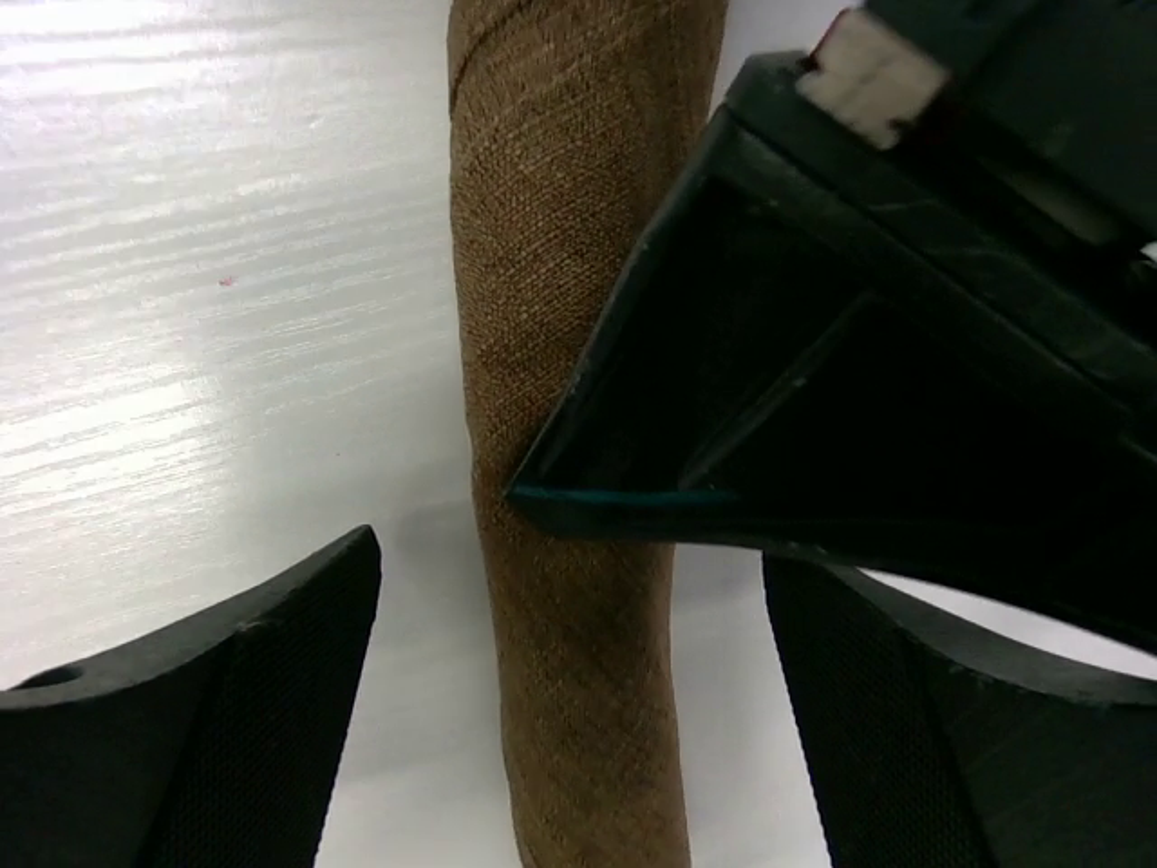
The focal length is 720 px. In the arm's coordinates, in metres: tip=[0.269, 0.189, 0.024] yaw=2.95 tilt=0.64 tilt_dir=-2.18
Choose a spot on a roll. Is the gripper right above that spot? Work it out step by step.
Roll: pixel (561, 689)
Spot straight below the gripper: (566, 534)
Offset right in the image ~ -0.003 m
Offset up in the image ~ -0.033 m
Image right, in the arm's axes = (cos(yaw), sin(yaw)) = (cos(2.95), sin(2.95)) = (-0.982, 0.190)
Image up, in the arm's axes = (-sin(yaw), cos(yaw)) = (-0.190, -0.982)
Move = offset right * image right + offset up * image up = -0.003 * (-0.982, 0.190) + (-0.033) * (-0.190, -0.982) = (0.009, 0.032) m
Target = tip + move = (0.269, 0.189) + (0.009, 0.032) = (0.278, 0.221) m
Length of the move = sqrt(0.009**2 + 0.032**2) = 0.033 m
Lined up (within 0.02 m)? 0.033 >= 0.02, so no
